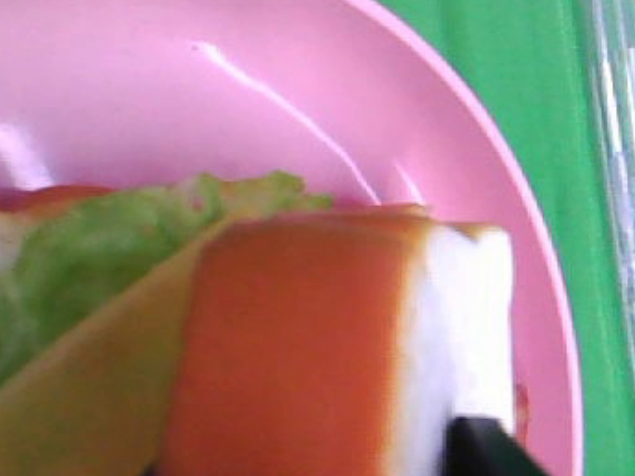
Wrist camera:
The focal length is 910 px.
The surface at (598, 162) sits 29.8 cm from the camera.
The surface at (219, 52) and the surface at (500, 208) sit about 8.2 cm from each other.
The photo places the surface at (500, 208) at a depth of 22.9 cm.
Between the surface at (112, 338) and the surface at (585, 430), the one more in the foreground is the surface at (112, 338).
By my estimate, the surface at (219, 52) is 19.2 cm from the camera.
The photo places the surface at (587, 254) at a depth of 29.5 cm.
Seen from the camera, the surface at (110, 432) lies at a depth of 13.9 cm.
